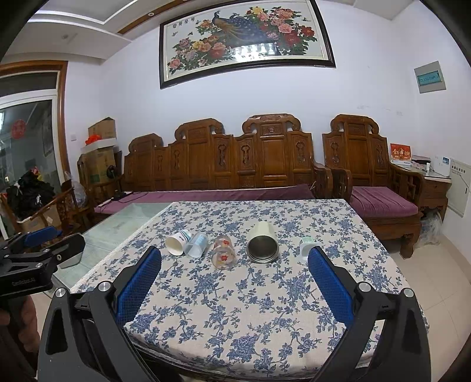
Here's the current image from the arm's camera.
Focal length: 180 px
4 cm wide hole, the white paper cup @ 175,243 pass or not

No.

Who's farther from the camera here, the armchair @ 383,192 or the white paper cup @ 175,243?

armchair

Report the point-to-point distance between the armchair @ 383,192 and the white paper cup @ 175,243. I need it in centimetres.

147.6

